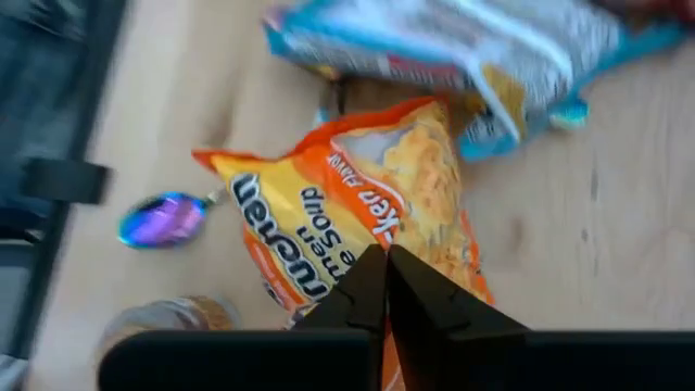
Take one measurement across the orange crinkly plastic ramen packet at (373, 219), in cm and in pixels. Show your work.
True size ~ 8.1 cm
Edges: (248, 249), (459, 199)
Apparent size = sqrt((459 - 248)**2 + (249 - 199)**2) = 217 px
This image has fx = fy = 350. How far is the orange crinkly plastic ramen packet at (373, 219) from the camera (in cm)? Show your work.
Distance = focal length * true size / apparent size = 350 * 8.1 / 217 = 13.1 cm
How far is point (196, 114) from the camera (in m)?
0.215
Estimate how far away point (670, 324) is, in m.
0.157
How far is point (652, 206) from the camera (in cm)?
16.8
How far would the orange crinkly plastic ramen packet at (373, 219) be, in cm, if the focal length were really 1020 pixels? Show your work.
Distance = focal length * true size / apparent size = 1020 * 8.1 / 217 = 38.1 cm
